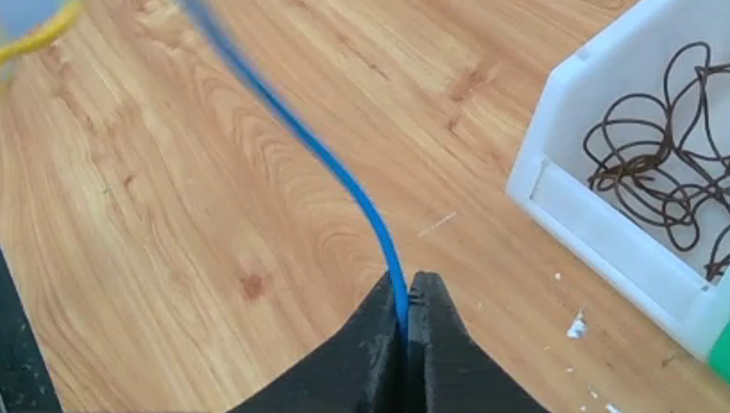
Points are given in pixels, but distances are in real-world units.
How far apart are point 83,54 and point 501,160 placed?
34.6cm

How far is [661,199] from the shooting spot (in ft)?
1.178

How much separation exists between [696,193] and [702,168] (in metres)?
0.012

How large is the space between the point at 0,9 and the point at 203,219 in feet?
1.089

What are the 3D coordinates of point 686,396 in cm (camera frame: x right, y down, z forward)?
(13.6, 8.0, 31.3)

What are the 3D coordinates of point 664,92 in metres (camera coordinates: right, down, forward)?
(0.151, -0.057, 0.371)

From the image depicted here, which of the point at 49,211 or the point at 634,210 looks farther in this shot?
the point at 49,211

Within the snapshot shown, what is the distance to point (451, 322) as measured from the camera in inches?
4.54

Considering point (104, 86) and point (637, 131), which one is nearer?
point (637, 131)

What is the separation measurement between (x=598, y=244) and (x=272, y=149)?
8.68 inches

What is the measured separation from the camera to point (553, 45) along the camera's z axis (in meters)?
0.445

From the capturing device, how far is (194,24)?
22.41 inches

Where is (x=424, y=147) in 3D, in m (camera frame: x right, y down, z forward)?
(0.035, -0.034, 0.435)

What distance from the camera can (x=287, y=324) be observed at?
1.315 feet

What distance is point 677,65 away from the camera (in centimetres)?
36.4

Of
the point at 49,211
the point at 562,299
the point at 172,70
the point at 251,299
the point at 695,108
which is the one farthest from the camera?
the point at 172,70

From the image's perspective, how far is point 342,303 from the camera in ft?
1.302

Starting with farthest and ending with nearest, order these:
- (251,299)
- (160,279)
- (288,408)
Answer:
(160,279) → (251,299) → (288,408)

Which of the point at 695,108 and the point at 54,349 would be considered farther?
the point at 54,349

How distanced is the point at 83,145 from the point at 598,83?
0.351m

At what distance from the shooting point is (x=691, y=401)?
1.022 feet

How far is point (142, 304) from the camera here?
1.443ft

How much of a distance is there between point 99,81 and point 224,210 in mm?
178
